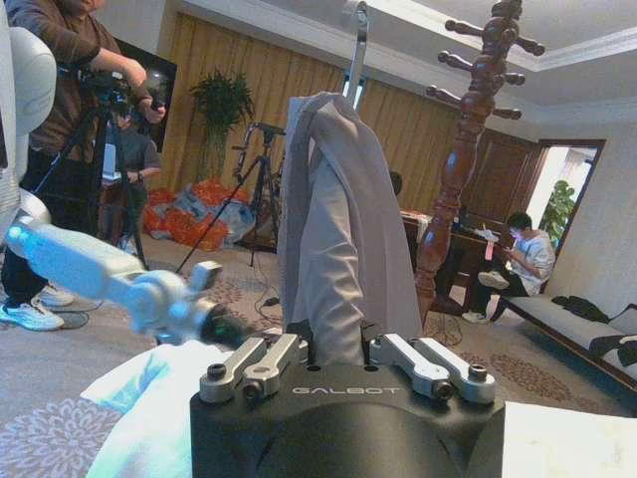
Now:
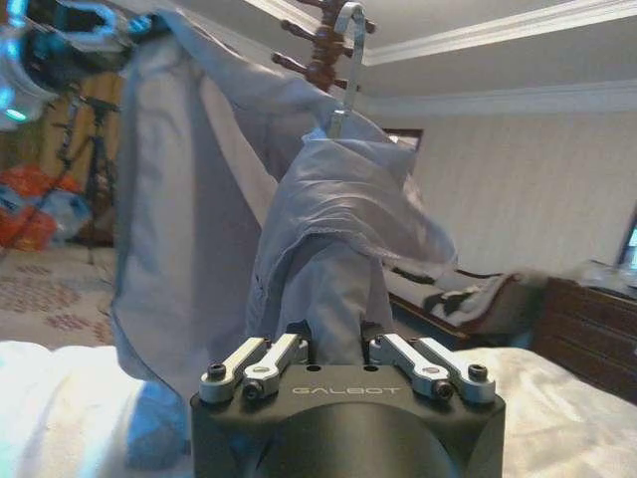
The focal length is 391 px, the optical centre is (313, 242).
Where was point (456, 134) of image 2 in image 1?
out of view
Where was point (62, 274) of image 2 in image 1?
[229, 273]
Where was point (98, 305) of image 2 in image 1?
[254, 304]
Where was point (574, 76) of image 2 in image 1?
out of view
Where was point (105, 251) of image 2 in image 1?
[262, 255]
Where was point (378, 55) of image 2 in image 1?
[550, 59]
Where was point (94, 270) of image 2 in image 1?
[253, 272]
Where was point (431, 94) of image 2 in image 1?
[620, 96]
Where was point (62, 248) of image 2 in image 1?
[231, 250]
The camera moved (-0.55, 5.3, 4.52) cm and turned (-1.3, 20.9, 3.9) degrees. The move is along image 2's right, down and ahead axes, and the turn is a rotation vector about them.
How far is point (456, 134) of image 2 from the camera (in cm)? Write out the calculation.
In image 1: out of view, so can't triangulate
Estimated depth ≈ 434.2 cm
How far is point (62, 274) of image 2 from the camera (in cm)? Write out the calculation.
In image 1: (229, 273)
Lens distortion: small
Corrected for the turn = (229, 273) rotated by (1.3, -20.9, -3.9) degrees = (62, 280)
Shift in y = 280 - 274 = 6 px, too small to triangulate
Estimated depth ≈ 278.8 cm
